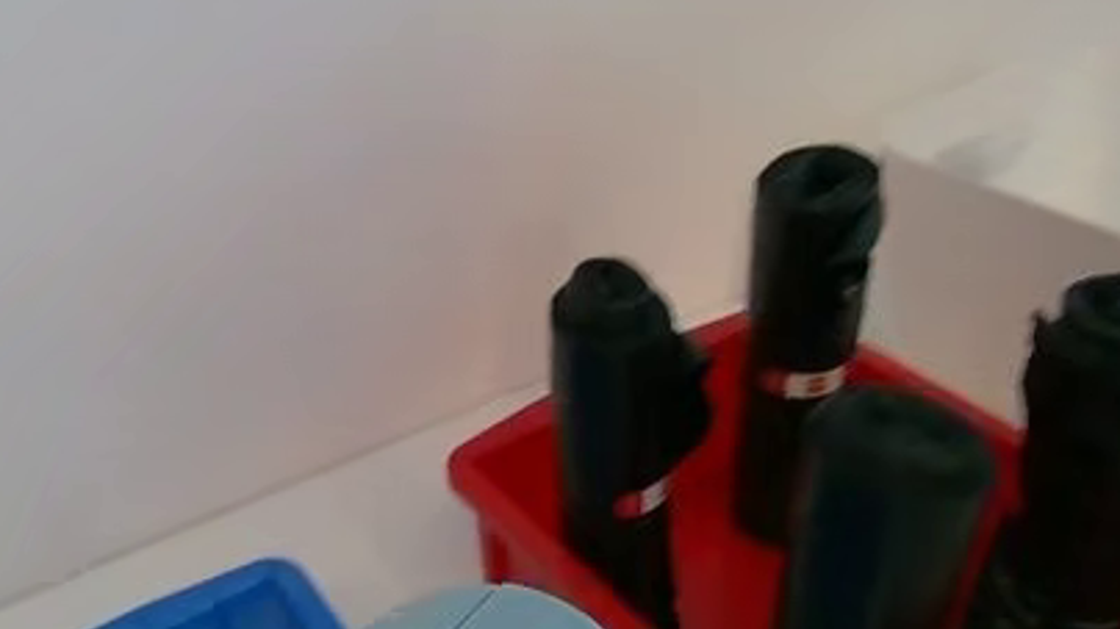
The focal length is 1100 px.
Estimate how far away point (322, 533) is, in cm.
48.6
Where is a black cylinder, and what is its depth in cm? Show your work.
Pixel: (899, 477)
Edge pixels: (784, 580), (949, 627)
Size in the image = √((949 − 784)² + (627 − 580)²) = 172 px
Actual size ≈ 4.0 cm
Distance = focal length × actual size / size in the image = 1100 × 4.0 / 172 = 25.6 cm
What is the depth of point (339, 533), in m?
0.485
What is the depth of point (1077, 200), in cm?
60.0
